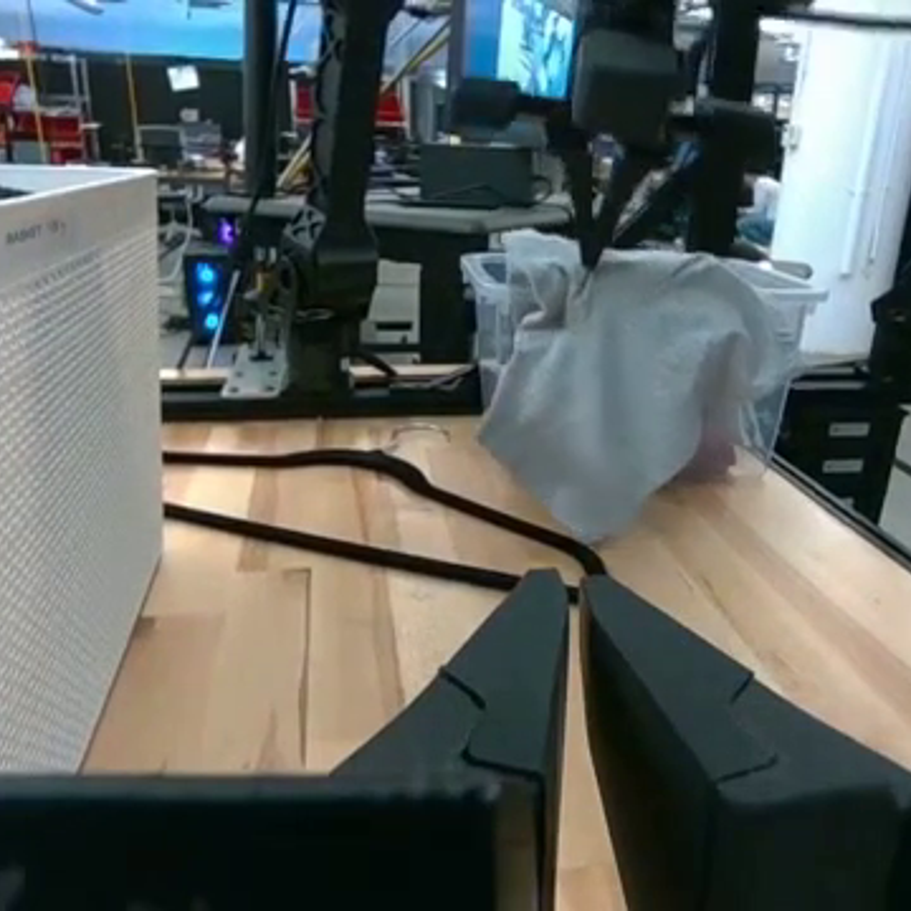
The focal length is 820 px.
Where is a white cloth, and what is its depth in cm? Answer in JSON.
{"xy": [651, 350], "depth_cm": 57.6}
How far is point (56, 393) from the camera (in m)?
0.28
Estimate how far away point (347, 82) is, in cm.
62.0
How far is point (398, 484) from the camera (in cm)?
59.2
